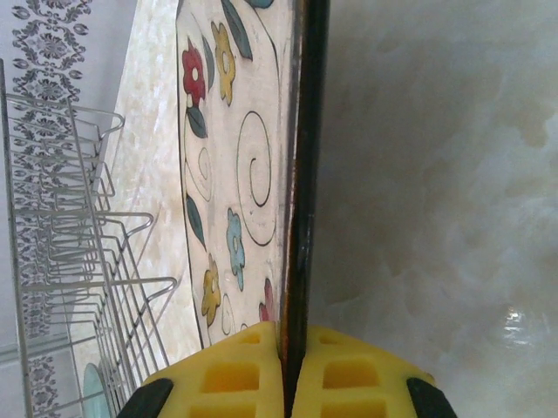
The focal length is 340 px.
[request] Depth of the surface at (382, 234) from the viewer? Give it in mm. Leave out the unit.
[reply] 150
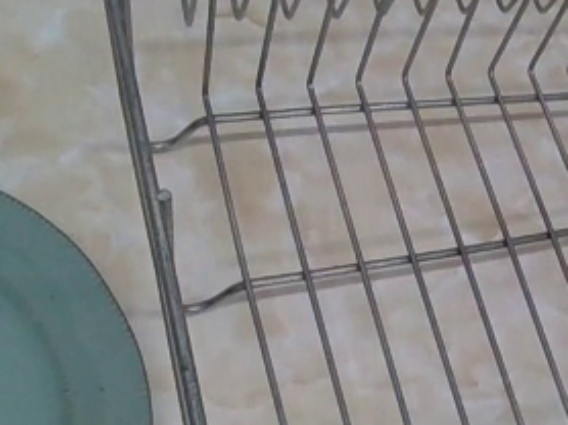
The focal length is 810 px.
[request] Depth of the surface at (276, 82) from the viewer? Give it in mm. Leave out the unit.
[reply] 419
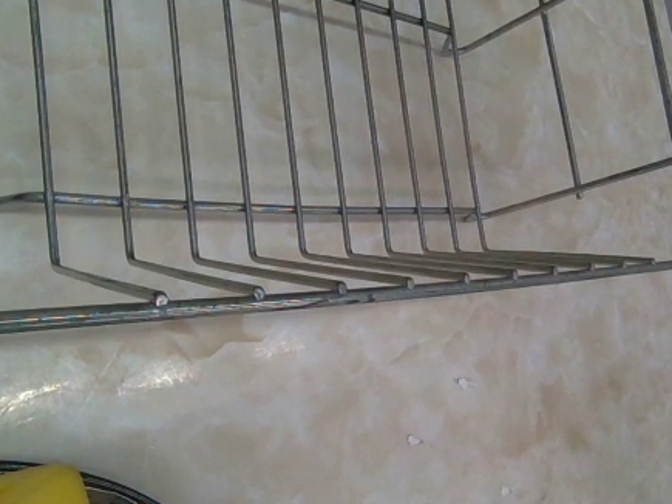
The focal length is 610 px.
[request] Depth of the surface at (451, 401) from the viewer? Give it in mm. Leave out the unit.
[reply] 343
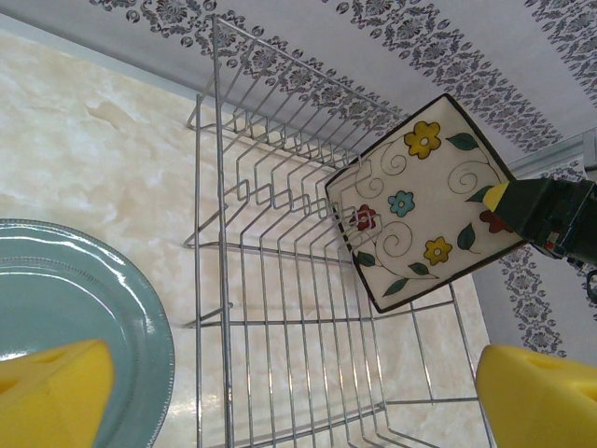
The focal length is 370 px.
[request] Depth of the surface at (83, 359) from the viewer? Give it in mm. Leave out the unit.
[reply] 83
